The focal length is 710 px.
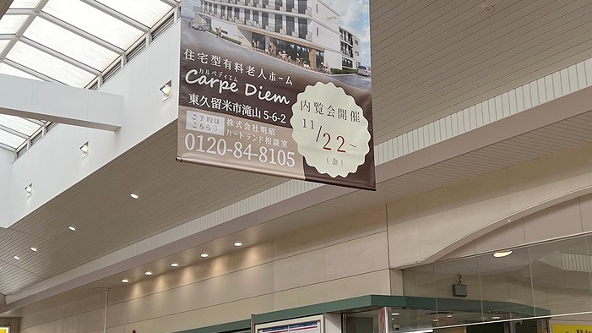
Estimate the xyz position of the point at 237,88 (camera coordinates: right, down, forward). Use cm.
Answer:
(-39, -52, 489)

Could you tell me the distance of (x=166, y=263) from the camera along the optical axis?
15.8 meters

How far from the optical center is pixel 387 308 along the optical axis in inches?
387

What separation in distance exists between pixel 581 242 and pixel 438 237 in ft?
7.17

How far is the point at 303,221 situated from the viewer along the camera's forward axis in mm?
12096

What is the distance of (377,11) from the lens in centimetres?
693

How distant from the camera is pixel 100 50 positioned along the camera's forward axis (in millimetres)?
12000

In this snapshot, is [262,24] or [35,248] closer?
[262,24]

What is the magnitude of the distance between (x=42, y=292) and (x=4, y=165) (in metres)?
5.95

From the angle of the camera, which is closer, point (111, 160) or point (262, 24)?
point (262, 24)

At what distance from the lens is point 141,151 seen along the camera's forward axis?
10856mm

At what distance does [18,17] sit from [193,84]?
8210 mm

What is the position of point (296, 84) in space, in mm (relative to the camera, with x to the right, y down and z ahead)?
(4, -580, 5105)

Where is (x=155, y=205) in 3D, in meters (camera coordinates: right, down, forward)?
(-2.59, 0.74, 13.38)

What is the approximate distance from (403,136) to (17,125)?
10000 millimetres

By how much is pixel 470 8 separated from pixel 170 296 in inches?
470

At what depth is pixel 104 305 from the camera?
19988 millimetres

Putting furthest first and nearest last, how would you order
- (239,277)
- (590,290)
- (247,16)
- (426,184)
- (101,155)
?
(239,277) → (101,155) → (426,184) → (590,290) → (247,16)

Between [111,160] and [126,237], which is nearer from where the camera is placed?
[111,160]

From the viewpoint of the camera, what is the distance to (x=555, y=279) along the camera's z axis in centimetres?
863

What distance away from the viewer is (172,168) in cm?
1134

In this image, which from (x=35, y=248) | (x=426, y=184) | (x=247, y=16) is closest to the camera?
(x=247, y=16)

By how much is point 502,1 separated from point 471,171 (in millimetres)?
3306
